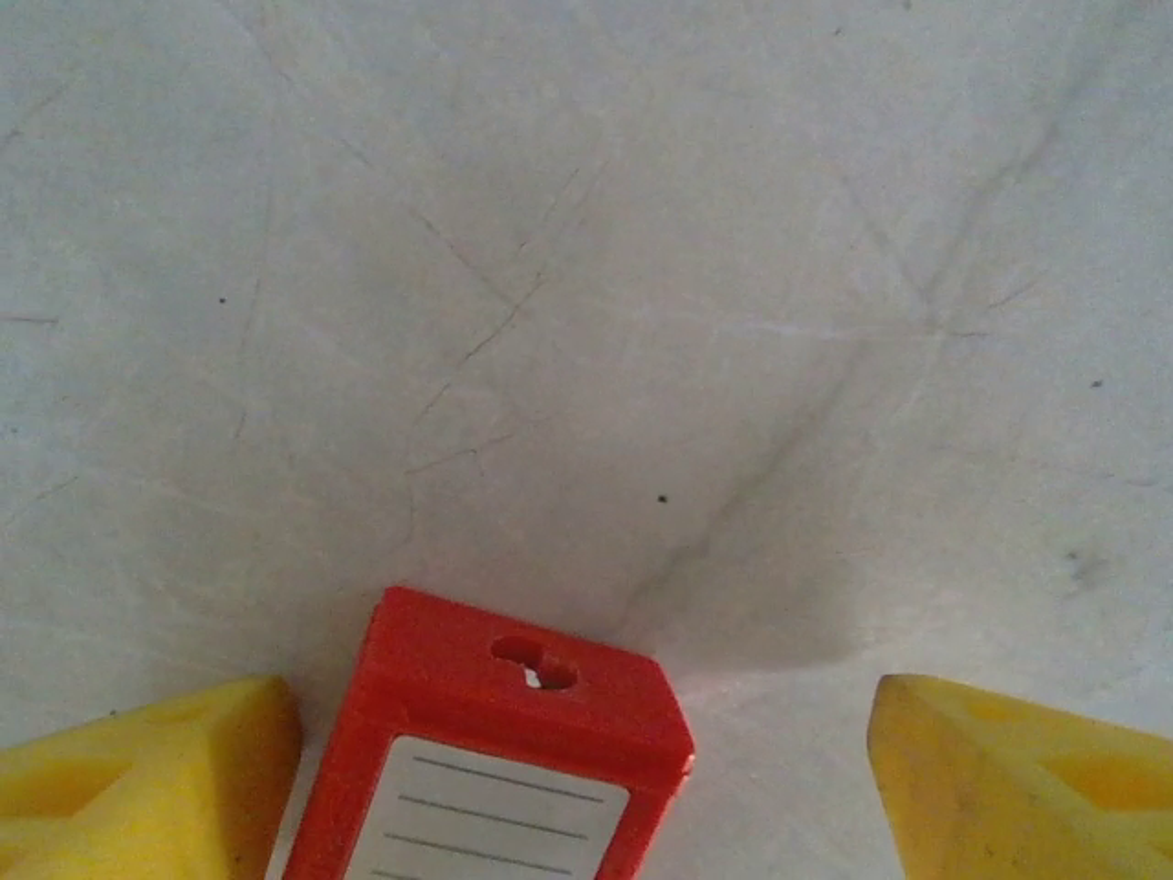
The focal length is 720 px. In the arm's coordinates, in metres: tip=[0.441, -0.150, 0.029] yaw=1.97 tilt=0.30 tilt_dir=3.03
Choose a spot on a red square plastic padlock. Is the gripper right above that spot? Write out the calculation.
Red square plastic padlock: at (503, 747)
Going straight down, the gripper lands at: (582, 714)
Offset right in the picture ~ -0.010 m
Offset up in the picture ~ 0.007 m (measured parallel to the ground, though from here the point appears below the landing spot)
Picture right, in the arm's axes = (cos(yaw), sin(yaw)) = (cos(1.97), sin(1.97)) = (-0.389, 0.921)
Picture up, in the arm's axes = (-sin(yaw), cos(yaw)) = (-0.921, -0.389)
Move = offset right * picture right + offset up * picture up = -0.010 * (-0.389, 0.921) + 0.007 * (-0.921, -0.389) = (-0.003, -0.012) m
Target = tip + move = (0.441, -0.150) + (-0.003, -0.012) = (0.438, -0.162) m
Distance to move = sqrt((-0.003)**2 + (-0.012)**2) = 0.012 m
Lined up (within 0.02 m)? 0.012 < 0.02, so yes
